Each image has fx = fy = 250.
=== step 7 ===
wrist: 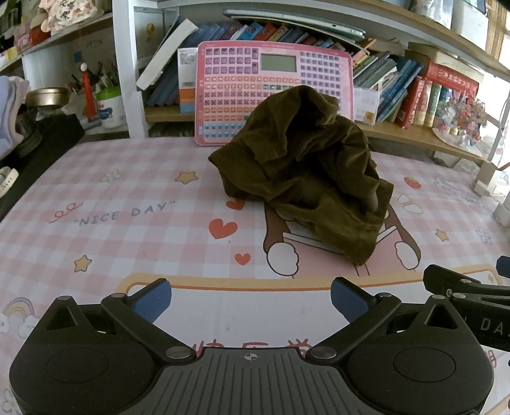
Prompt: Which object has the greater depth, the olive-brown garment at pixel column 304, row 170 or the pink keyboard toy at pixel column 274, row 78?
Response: That's the pink keyboard toy.

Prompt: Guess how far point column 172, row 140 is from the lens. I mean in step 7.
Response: The camera is 47.0 centimetres from point column 172, row 140.

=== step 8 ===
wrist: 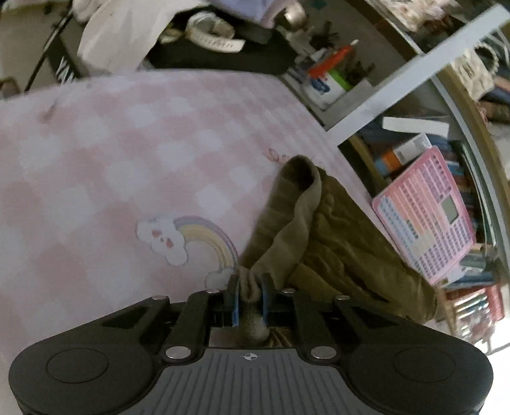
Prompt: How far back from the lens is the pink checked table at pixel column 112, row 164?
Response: 15.8 centimetres or so.

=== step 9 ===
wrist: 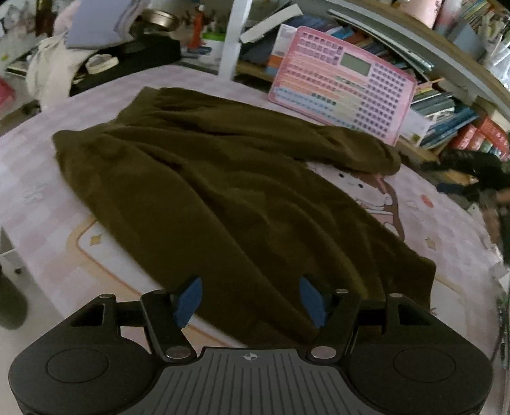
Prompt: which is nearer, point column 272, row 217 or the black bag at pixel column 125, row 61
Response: point column 272, row 217

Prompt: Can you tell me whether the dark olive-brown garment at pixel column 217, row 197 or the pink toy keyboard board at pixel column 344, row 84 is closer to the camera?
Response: The dark olive-brown garment is closer.

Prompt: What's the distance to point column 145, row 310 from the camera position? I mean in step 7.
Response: Roughly 9.9 centimetres.

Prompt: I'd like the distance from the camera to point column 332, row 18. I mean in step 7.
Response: Somewhere near 47.3 centimetres.

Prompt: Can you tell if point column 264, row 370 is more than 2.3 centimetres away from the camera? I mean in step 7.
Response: yep

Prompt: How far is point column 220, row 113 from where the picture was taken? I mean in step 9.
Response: The depth is 34.4 centimetres.

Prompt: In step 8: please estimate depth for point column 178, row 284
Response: Around 15.1 centimetres.

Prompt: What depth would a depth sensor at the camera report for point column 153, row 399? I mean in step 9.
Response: Its depth is about 3.8 centimetres.

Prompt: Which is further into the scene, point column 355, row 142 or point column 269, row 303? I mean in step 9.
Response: That would be point column 355, row 142.

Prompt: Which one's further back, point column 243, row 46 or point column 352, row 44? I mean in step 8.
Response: Point column 352, row 44 is the more distant one.

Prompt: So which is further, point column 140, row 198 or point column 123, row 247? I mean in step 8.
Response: point column 140, row 198

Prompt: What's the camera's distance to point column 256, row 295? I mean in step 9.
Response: The depth is 19.2 centimetres.

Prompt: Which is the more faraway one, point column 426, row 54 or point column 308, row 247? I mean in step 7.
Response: Point column 426, row 54, it's more distant.

